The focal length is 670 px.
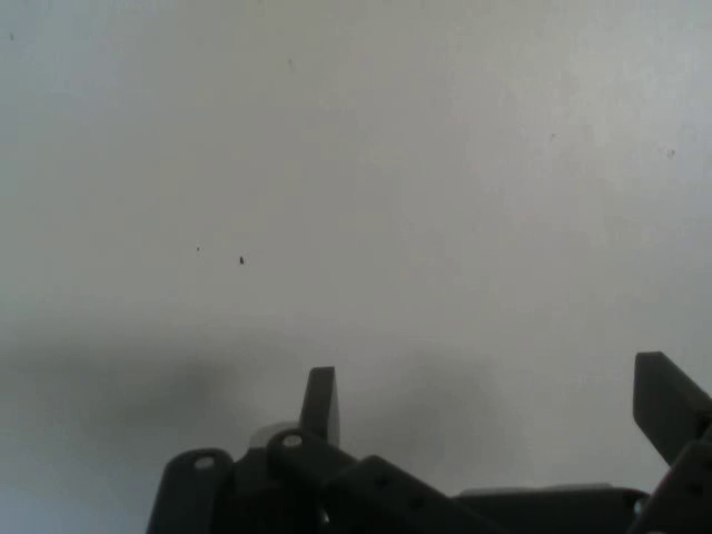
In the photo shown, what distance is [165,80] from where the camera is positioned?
10.43 inches

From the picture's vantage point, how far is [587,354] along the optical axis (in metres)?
0.28

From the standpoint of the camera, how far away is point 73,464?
0.920ft

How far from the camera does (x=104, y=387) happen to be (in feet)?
0.91

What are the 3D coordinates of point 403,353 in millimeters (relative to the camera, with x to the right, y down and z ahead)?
(18, 36, 277)

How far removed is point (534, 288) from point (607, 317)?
3.2 cm

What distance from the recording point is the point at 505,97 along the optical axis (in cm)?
26.7

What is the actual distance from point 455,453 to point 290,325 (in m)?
0.09

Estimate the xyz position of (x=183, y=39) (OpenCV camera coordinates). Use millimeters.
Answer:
(-69, -88, 263)

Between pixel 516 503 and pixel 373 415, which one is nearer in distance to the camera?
pixel 516 503

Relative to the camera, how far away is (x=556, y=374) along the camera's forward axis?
0.28 m

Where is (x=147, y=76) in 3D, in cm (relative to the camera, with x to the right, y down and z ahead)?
(-8.3, -7.4, 26.5)

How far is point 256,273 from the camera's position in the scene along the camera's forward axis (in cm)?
27.3

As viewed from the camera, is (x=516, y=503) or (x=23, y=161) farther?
(x=23, y=161)

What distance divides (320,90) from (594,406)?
170 mm

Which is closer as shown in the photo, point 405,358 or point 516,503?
point 516,503

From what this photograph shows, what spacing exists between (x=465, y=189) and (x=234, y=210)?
9.3 centimetres

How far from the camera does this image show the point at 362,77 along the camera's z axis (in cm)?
26.6

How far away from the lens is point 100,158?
0.878 ft

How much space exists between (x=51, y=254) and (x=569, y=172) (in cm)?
20.9

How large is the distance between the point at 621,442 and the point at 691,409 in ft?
0.51
